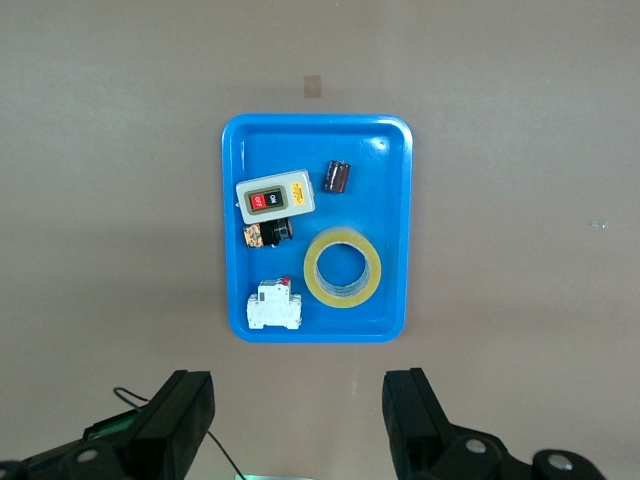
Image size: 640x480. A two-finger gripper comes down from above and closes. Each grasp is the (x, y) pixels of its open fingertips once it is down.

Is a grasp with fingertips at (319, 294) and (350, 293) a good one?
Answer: No

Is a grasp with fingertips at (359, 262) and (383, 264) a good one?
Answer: Yes

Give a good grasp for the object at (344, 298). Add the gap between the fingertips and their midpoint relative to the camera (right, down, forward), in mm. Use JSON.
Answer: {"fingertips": [[299, 273], [325, 268]], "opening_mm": 40, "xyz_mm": [-16, 40, 579]}

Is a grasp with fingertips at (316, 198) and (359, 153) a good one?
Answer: No

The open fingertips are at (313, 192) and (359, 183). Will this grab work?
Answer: No

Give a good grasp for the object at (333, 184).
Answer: [[319, 158], [354, 195]]

